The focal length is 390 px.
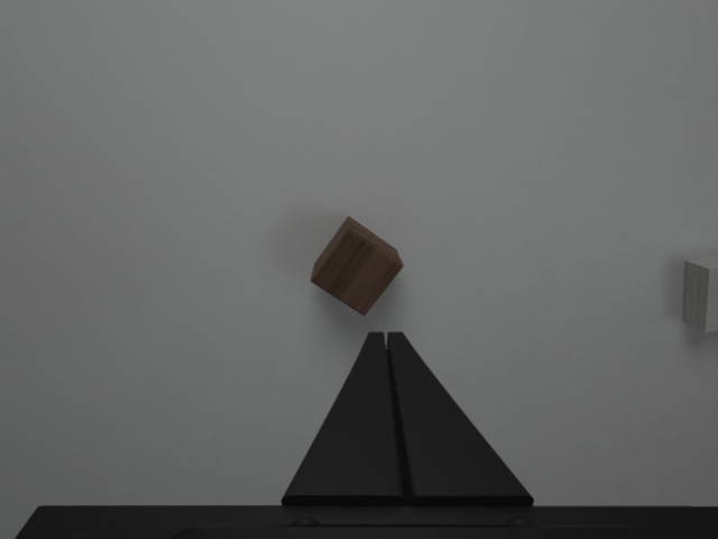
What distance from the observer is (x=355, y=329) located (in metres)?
0.226

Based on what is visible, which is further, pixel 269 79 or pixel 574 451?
pixel 574 451

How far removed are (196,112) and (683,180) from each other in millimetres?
250

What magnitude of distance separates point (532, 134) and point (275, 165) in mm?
129

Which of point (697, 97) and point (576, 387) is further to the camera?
point (576, 387)

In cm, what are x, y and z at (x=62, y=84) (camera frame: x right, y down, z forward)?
(-13.8, -8.6, 18.1)

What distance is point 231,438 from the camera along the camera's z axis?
24.7 cm

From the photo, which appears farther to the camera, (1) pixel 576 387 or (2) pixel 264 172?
(1) pixel 576 387

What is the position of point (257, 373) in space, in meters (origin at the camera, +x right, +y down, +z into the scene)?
(-0.060, 0.062, 0.233)

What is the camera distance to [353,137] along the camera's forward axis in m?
0.193

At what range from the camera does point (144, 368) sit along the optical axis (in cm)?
22.9

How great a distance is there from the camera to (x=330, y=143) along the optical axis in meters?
0.193

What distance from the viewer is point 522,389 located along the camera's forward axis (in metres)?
0.243

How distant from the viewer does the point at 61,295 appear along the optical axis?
0.213m

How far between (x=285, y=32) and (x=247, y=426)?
0.219 m

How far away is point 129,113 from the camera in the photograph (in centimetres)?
18.6

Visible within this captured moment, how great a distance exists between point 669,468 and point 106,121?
15.74 inches

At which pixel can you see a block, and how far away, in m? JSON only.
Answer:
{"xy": [356, 266], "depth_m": 0.181}
